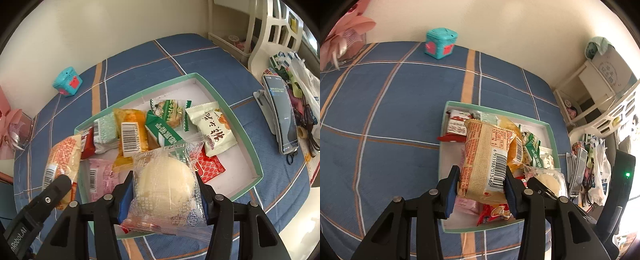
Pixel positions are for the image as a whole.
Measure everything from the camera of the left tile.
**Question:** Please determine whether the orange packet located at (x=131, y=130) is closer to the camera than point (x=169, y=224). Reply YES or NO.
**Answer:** NO

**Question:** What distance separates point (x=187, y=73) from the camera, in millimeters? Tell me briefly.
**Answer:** The distance from the camera to point (x=187, y=73) is 254 millimeters.

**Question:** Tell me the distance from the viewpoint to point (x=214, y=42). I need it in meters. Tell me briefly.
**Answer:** The camera sees point (x=214, y=42) at a depth of 0.347 meters.

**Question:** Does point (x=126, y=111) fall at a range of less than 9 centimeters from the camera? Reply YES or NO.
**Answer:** NO

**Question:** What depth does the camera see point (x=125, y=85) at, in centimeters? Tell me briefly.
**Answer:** The camera is separated from point (x=125, y=85) by 27.1 centimeters.

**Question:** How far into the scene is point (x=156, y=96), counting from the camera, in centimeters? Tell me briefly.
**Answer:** In this image, the depth of point (x=156, y=96) is roughly 23.6 centimeters.

